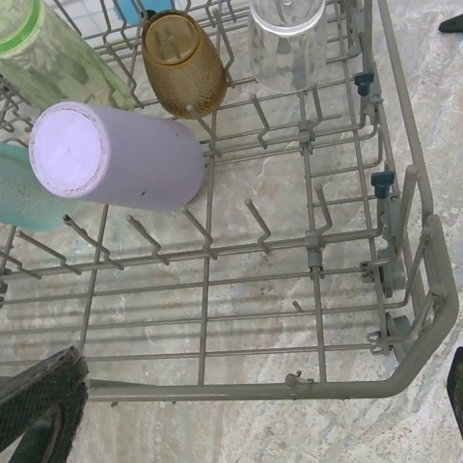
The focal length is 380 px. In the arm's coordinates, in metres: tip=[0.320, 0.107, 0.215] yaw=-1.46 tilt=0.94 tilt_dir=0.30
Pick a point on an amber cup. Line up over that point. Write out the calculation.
Amber cup: at (183, 67)
Where the gripper would land: (336, 403)
Offset right in the image ~ -0.089 m
Offset up in the image ~ 0.246 m
Image right, in the arm's axes = (cos(yaw), sin(yaw)) = (cos(-1.46), sin(-1.46)) = (0.111, -0.994)
Image up, in the arm's axes = (-sin(yaw), cos(yaw)) = (0.994, 0.111)
Move = offset right * image right + offset up * image up = -0.089 * (0.111, -0.994) + 0.246 * (0.994, 0.111) = (0.235, 0.116) m
Target = tip + move = (0.320, 0.107) + (0.235, 0.116) = (0.555, 0.223) m
Length of the move = sqrt(0.235**2 + 0.116**2) = 0.262 m
Already lined up (within 0.02 m)? 0.262 >= 0.02, so no
